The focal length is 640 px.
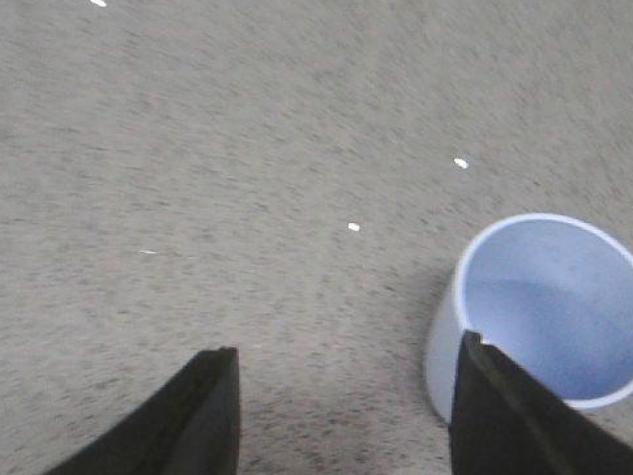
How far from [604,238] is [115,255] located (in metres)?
0.242

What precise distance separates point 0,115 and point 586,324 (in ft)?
1.121

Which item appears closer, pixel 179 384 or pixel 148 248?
pixel 179 384

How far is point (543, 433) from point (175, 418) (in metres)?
0.050

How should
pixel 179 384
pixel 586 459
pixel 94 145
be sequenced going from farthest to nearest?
pixel 94 145
pixel 179 384
pixel 586 459

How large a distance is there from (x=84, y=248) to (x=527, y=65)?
0.314m

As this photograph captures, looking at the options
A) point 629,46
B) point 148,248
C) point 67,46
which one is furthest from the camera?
point 629,46

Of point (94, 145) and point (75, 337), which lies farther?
point (94, 145)

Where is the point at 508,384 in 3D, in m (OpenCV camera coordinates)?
(0.030, 0.023, 0.097)

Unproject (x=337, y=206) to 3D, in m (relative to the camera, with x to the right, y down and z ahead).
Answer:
(0.012, -0.018, 0.374)

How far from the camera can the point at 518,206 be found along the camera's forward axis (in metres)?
0.383

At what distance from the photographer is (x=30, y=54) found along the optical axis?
0.415m

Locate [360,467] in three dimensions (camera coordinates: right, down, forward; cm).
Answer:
(2.1, 10.8, 30.2)

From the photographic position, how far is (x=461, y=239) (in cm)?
36.9

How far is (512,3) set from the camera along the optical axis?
0.476 metres

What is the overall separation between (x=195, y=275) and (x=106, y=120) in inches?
4.70

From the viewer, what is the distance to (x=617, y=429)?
0.319 metres

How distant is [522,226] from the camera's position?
0.257 m

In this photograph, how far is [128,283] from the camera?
0.340 metres

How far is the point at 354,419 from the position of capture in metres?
0.312

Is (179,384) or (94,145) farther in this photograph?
(94,145)

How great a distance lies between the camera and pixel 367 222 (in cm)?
37.0

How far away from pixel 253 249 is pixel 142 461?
27.8cm
